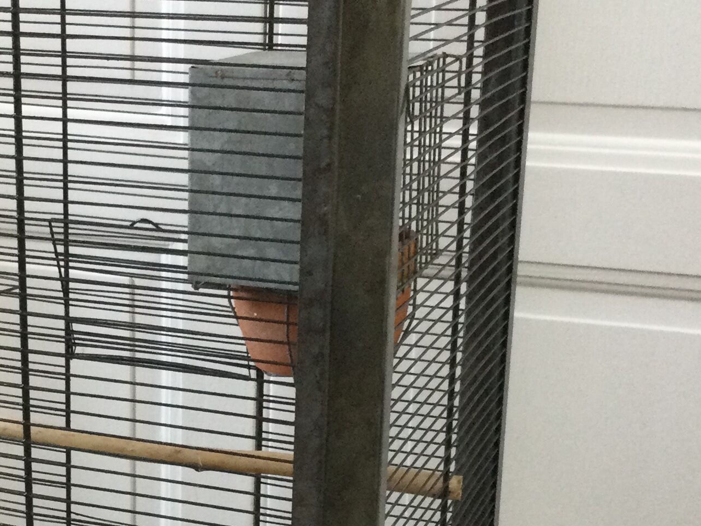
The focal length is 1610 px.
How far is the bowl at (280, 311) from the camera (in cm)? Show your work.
Endpoints: (238, 326), (416, 265)
True span ~ 10.6 cm
Span in pixels = sqrt((416 - 238)**2 + (326 - 265)**2) = 188 px
Depth = focal length * true span / span in pixels = 1610 * 10.6 / 188 = 90.8 cm
